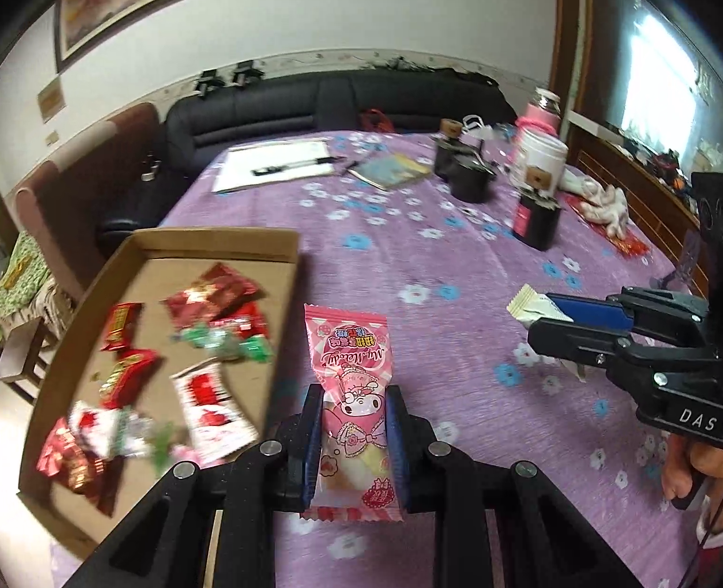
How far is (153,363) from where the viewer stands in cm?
18.4

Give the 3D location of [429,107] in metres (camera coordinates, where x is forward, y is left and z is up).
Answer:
(1.181, -0.335, 0.921)

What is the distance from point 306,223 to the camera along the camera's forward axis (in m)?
0.322

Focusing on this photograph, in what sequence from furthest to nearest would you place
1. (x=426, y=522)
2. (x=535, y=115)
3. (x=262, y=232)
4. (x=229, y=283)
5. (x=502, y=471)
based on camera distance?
(x=535, y=115)
(x=262, y=232)
(x=229, y=283)
(x=426, y=522)
(x=502, y=471)

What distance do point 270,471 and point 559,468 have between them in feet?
0.663

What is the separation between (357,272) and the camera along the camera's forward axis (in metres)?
0.266

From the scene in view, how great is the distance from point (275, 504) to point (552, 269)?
345 millimetres

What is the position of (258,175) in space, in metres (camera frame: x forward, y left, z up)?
(0.412, 0.161, 0.191)

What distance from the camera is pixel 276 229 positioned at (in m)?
0.249

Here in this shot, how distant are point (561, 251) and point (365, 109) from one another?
1196 mm

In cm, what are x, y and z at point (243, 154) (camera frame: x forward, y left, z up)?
(47.2, 22.1, 27.0)

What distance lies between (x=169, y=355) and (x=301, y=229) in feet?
0.629

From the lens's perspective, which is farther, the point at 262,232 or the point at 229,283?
the point at 262,232

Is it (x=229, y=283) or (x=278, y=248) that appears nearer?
(x=229, y=283)

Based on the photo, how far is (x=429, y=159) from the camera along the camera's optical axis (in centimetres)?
46.8

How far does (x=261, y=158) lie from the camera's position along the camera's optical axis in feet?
1.500

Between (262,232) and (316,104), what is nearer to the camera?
(262,232)

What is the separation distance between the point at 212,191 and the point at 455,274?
36.7cm

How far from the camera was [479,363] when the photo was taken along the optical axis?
20.6 centimetres

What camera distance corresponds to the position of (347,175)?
1.361 ft

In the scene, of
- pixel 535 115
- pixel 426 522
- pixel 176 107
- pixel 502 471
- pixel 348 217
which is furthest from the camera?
pixel 176 107

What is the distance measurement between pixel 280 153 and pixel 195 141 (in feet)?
3.439

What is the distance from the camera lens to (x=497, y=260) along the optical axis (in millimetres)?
284
